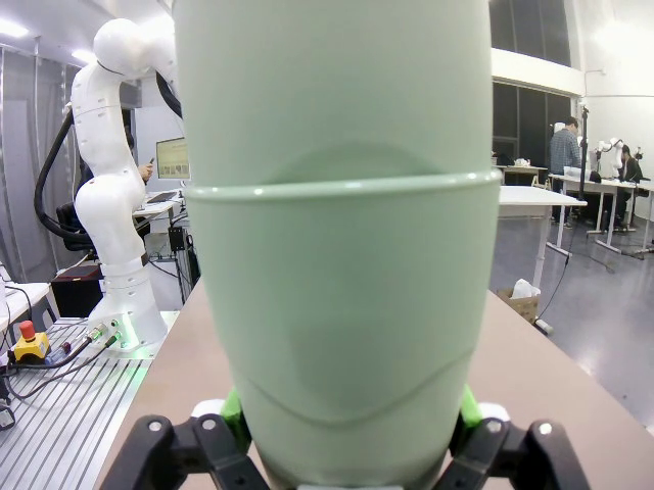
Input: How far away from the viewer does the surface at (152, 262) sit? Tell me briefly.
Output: The surface at (152, 262) is at a depth of 2451 millimetres.
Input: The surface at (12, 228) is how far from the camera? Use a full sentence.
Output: The image puts the surface at (12, 228) at a depth of 2825 millimetres.
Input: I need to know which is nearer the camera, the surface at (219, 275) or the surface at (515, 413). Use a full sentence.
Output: Looking at the surface at (219, 275) and the surface at (515, 413), the camera sits closer to the surface at (219, 275).
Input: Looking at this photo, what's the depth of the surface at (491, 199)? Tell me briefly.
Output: The surface at (491, 199) is at a depth of 66 millimetres.
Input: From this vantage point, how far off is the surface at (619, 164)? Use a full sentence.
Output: Measured from the camera, the surface at (619, 164) is 3953 millimetres away.
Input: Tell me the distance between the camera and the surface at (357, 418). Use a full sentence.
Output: From where the picture was taken, the surface at (357, 418) is about 75 millimetres away.
